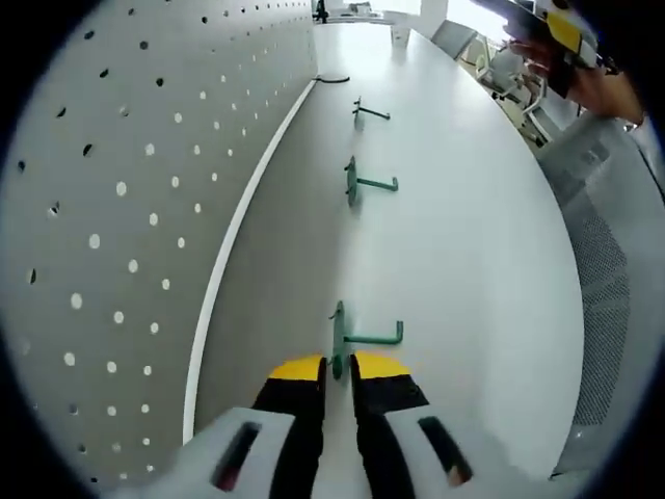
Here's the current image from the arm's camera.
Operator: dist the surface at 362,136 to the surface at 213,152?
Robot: A straight line from the surface at 362,136 to the surface at 213,152 would be 15.1cm long.
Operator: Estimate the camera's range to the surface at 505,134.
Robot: The depth of the surface at 505,134 is 22.0cm.
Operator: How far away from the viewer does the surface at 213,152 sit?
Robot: In this image, the depth of the surface at 213,152 is roughly 11.8cm.
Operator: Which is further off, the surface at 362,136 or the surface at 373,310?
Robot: Comparing the surface at 373,310 and the surface at 362,136, the more distant object is the surface at 362,136.
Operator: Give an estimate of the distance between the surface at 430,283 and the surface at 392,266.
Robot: Between the surface at 430,283 and the surface at 392,266, the distance is 2.9cm.
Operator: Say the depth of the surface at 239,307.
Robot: Relative to the camera, the surface at 239,307 sits at a depth of 13.7cm.
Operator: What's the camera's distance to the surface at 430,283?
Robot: In this image, the depth of the surface at 430,283 is roughly 13.9cm.
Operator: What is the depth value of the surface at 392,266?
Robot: The camera sees the surface at 392,266 at a depth of 14.5cm.
